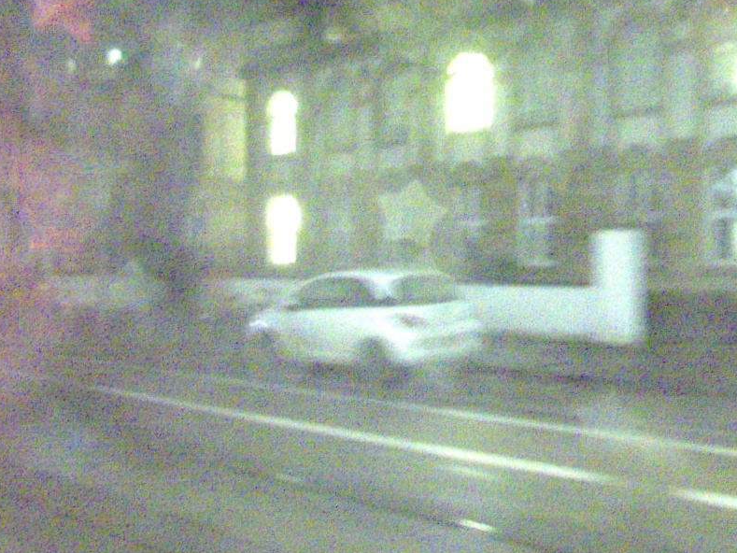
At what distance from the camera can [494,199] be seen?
24767mm

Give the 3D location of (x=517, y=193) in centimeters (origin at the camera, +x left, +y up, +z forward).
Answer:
(-393, 212, 2423)

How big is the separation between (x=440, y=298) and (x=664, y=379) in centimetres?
312

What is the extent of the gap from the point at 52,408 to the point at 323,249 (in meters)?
19.7

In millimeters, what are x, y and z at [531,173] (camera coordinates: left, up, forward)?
(-4231, 2588, 23710)

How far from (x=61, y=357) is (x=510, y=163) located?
40.0 ft

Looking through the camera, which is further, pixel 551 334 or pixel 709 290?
pixel 709 290

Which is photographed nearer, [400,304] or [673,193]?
[400,304]

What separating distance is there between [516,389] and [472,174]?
14.3m

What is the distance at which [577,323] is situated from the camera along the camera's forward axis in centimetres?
1540

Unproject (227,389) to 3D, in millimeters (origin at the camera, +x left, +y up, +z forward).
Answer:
(1801, -1439, 12594)

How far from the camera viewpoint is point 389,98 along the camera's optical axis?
1124 inches

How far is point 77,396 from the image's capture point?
11.8 m

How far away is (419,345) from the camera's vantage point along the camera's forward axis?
38.9 ft

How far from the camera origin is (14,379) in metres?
13.7

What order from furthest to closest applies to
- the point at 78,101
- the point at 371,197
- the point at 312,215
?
the point at 78,101 > the point at 312,215 > the point at 371,197

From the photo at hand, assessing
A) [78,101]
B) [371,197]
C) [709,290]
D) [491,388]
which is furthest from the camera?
[78,101]

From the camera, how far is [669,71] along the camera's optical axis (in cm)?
2073

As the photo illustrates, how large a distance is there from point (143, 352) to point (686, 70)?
13.0 meters

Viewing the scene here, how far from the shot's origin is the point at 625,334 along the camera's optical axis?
577 inches

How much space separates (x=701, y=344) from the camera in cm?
1533

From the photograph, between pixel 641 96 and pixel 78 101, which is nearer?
pixel 641 96

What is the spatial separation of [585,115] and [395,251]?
8429 mm
